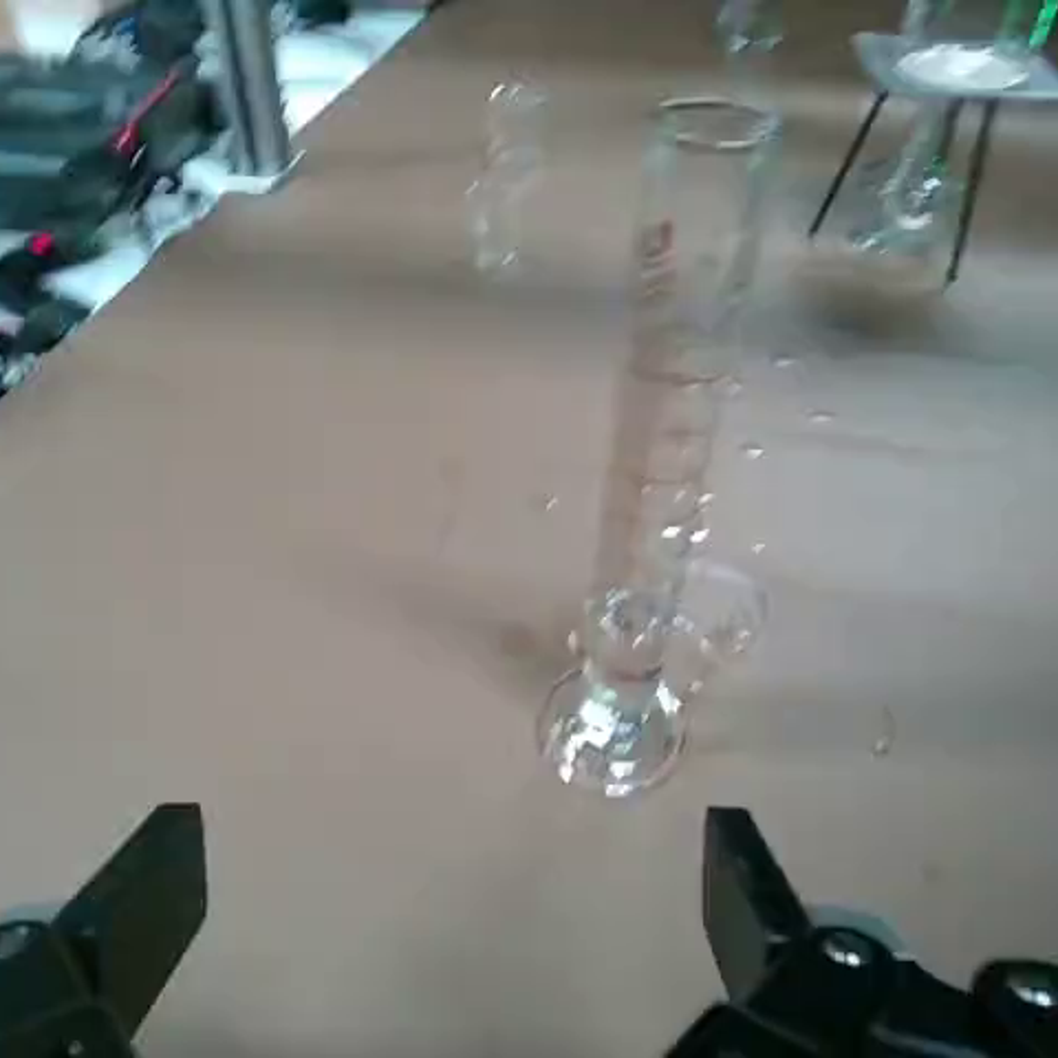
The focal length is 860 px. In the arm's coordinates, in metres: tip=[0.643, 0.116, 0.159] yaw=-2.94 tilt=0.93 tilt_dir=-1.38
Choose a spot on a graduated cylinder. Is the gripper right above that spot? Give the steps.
Graduated cylinder: pixel (688, 333)
Spot straight below the gripper: below the image
Offset right in the image ≈ 0.056 m
Offset up in the image ≈ 0.119 m
Image right, in the arm's axes = (cos(yaw), sin(yaw)) = (cos(-2.94), sin(-2.94)) = (-0.980, -0.200)
Image up, in the arm's axes = (-sin(yaw), cos(yaw)) = (0.200, -0.980)
Move = offset right · image right + offset up · image up = 0.056 · (-0.980, -0.200) + 0.119 · (0.200, -0.980) = (-0.031, -0.128) m
New position = tip + move = (0.643, 0.116) + (-0.031, -0.128) = (0.612, -0.012) m
Length of the move = √((-0.031)² + (-0.128)²) = 0.132 m
Lined up (within 0.02 m)? 0.132 ≥ 0.02, so no
